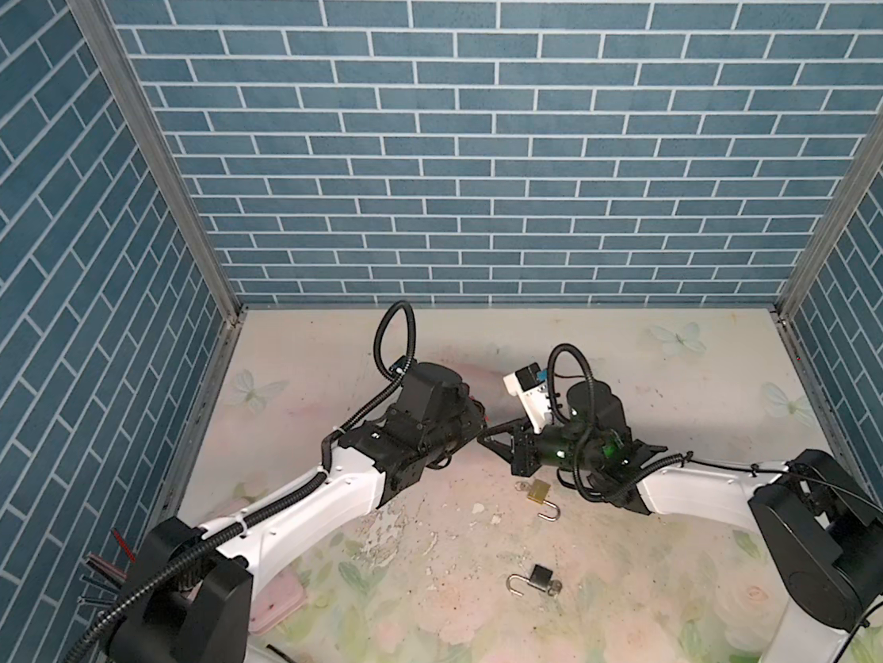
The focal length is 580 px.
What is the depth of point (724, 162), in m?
1.01
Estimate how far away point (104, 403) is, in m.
0.86
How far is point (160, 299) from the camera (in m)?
1.01
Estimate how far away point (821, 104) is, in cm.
94.3
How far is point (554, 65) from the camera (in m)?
0.89
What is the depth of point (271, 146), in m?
0.99
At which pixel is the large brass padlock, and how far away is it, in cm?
(538, 491), 96.1 cm
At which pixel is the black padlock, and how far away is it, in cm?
(543, 578), 86.8 cm
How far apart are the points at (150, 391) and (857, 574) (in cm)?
101.8
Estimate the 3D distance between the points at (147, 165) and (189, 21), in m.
0.25
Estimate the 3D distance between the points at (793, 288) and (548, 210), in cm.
56.0
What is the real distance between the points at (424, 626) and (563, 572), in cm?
21.8
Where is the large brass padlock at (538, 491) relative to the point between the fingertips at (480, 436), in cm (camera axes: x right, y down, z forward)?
9.4, 10.2, 9.1
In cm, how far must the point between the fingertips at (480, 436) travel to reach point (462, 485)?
14.7
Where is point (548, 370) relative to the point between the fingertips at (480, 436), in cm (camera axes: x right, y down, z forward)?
9.2, -10.0, -9.0
